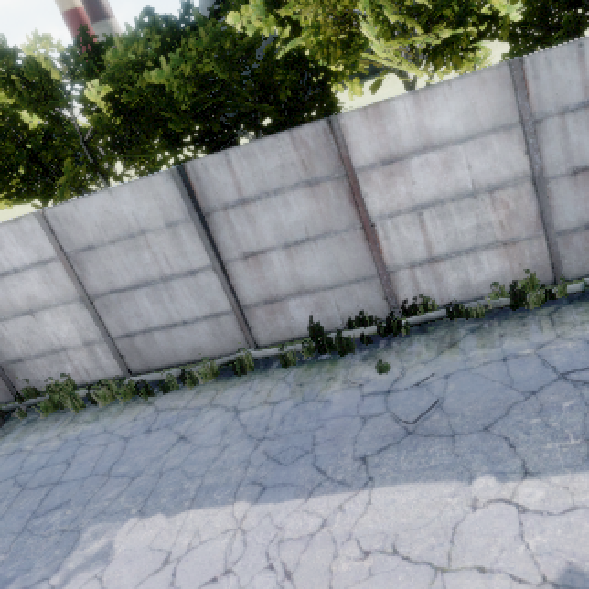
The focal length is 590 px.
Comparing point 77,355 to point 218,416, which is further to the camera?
point 77,355

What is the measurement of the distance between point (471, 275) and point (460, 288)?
1.01ft

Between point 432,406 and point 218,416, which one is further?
point 218,416

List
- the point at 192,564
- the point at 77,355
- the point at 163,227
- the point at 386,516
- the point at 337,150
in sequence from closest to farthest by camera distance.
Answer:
1. the point at 386,516
2. the point at 192,564
3. the point at 337,150
4. the point at 163,227
5. the point at 77,355

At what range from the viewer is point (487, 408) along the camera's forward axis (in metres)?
7.39

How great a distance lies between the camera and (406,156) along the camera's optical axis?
9.33 meters

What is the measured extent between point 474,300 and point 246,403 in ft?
13.6

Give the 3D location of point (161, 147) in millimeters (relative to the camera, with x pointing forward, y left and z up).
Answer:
(14438, 3081, 3540)

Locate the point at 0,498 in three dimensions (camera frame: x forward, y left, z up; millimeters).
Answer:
(10098, 4640, -3275)

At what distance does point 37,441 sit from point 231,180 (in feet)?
19.9

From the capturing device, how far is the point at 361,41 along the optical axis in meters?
11.8

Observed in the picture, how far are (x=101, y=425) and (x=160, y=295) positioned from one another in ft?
8.43

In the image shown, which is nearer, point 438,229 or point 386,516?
point 386,516

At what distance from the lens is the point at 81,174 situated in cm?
1539

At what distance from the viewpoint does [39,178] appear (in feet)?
48.5

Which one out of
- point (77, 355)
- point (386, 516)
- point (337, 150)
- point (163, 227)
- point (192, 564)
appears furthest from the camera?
point (77, 355)

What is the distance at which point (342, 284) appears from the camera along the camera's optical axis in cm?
1059

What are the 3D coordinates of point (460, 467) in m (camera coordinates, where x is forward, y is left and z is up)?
(6.66, -1.95, -2.01)

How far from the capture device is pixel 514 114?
864 centimetres

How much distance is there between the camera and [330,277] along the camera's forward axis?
1059 centimetres

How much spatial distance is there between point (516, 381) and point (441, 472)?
6.04 feet

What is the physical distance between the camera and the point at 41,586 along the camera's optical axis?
7.71 m

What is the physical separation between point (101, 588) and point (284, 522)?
7.47 ft
